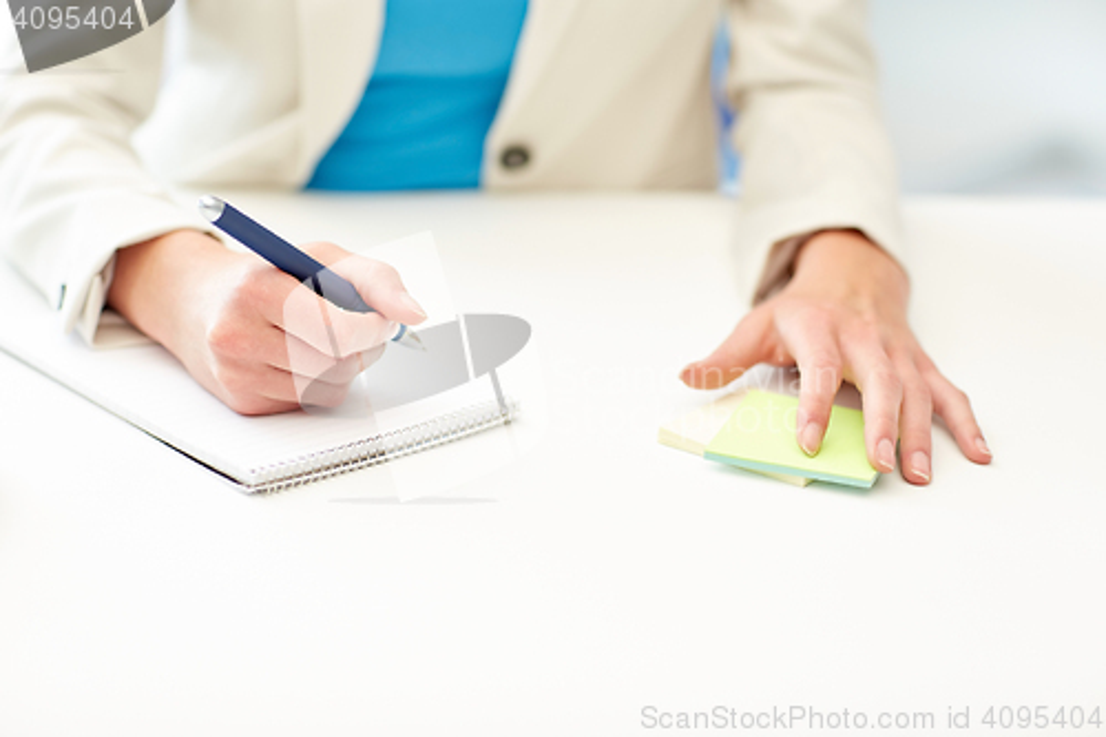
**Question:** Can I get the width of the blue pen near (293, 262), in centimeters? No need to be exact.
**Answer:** Somewhere near 1 centimeter.

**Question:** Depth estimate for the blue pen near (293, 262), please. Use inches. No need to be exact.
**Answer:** That's 25 inches.

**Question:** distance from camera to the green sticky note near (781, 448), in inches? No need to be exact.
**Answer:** It's about 26 inches away.

